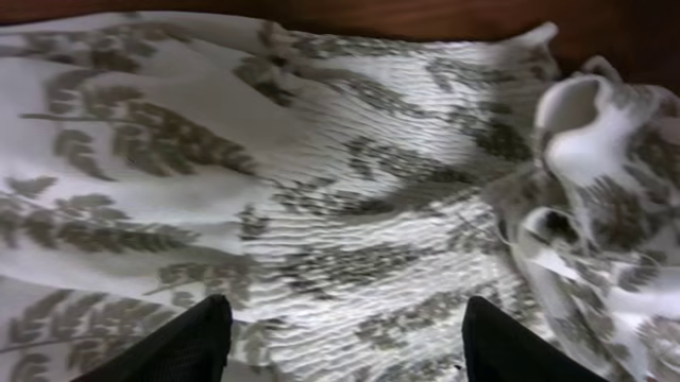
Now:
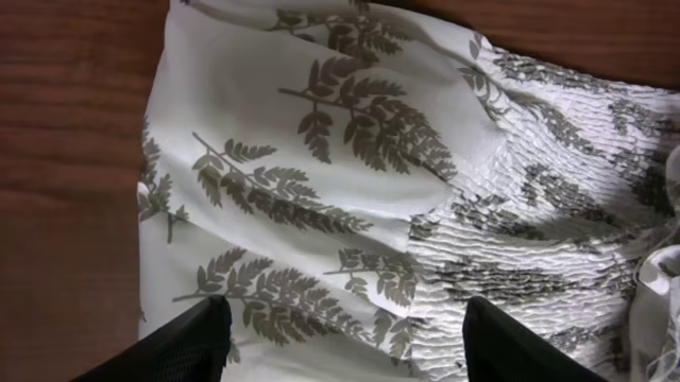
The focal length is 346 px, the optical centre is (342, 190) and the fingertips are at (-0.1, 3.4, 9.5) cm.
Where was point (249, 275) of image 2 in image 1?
[77, 314]
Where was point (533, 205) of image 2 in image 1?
[371, 179]
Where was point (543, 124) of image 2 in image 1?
[354, 97]
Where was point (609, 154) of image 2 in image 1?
[443, 113]
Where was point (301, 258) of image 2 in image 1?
[117, 284]
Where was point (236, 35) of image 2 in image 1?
out of view
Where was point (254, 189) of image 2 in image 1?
[67, 223]
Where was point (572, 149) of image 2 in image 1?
[399, 115]
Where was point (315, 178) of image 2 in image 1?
[120, 199]
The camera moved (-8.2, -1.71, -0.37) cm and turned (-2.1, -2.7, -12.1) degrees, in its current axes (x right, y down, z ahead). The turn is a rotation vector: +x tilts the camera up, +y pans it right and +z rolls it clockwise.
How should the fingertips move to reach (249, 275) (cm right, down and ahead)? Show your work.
Same point in image 1: (77, 314)
Lens distortion: small
Without the rotation = (77, 314) rotated by (2.1, 2.7, 12.1) degrees = (87, 242)
Disparity in x = 87 - 249 = -162 px
Pixels from centre = 87 - 342 = -255 px
Depth = (focal length * move right - pixels from centre * move ahead) / disparity = (346 * (-8.2) - (-255) * (-0.37)) / (-162) = (-2837.2 - 94.35) / (-162) = -2931.55 / (-162) = 18.1 cm
Right of the camera = (x - centre x) * depth / focal length = (249 - 342) * 18.1 / 346 = -4.9 cm
Down from the camera = (y - centre y) * depth / focal length = (275 - 190) * 18.1 / 346 = 4.4 cm
Offset = (right, down, depth) - fingertips = (-4.9, 4.4, 18.1) - (-0.1, 3.4, 9.5) = (-4.8, 1.0, 8.6) cm
Between the fingers? no
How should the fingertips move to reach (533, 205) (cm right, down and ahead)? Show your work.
Same point in image 1: (371, 179)
Lens distortion: small
Without the rotation = (371, 179) rotated by (2.1, 2.7, 12.1) degrees = (390, 174)
Disparity in x = 390 - 533 = -143 px
Pixels from centre = 390 - 342 = 48 px
Depth = (focal length * move right - pixels from centre * move ahead) / disparity = (346 * (-8.2) - 48 * (-0.37)) / (-143) = (-2837.2 - (-17.76)) / (-143) = -2819.44 / (-143) = 19.7 cm
Right of the camera = (x - centre x) * depth / focal length = (533 - 342) * 19.7 / 346 = 10.9 cm
Down from the camera = (y - centre y) * depth / focal length = (205 - 190) * 19.7 / 346 = 0.9 cm
Offset = (right, down, depth) - fingertips = (10.9, 0.9, 19.7) - (-0.1, 3.4, 9.5) = (11.0, -2.5, 10.2) cm
Between the fingers? no
